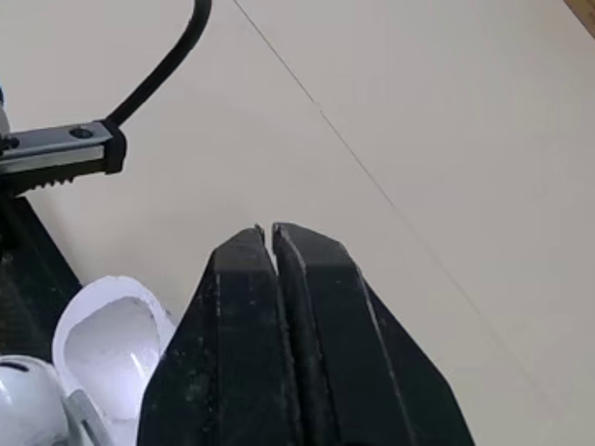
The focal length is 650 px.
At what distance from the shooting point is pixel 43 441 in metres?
0.089

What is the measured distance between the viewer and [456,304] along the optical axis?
31.7 centimetres

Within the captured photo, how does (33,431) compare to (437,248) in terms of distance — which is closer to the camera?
(33,431)

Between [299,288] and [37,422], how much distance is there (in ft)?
0.142

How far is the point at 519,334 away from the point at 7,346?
0.241m

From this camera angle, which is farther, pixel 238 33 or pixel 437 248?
pixel 238 33

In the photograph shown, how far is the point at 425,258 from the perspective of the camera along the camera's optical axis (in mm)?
334

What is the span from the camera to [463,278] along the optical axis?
0.328 meters

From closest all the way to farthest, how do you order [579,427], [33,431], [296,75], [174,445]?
[174,445] < [33,431] < [579,427] < [296,75]

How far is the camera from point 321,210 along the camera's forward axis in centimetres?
34.5

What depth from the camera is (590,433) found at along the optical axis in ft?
0.920

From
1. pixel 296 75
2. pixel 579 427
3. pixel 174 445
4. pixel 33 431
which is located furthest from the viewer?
pixel 296 75

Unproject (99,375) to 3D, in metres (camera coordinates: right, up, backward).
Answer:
(-0.032, -0.025, -0.103)

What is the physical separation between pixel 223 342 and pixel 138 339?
44 millimetres

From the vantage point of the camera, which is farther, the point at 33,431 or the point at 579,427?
the point at 579,427

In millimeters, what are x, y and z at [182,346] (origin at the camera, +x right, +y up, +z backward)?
(-13, -13, -71)

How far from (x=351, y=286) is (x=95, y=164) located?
10.5cm

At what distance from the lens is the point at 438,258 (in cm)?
33.6

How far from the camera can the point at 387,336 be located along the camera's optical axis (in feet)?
0.238

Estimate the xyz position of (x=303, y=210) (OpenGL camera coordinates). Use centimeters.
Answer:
(0.2, 0.7, -34.3)

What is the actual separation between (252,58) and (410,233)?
0.570 ft

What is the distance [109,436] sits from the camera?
0.096 m

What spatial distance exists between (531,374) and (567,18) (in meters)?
0.349
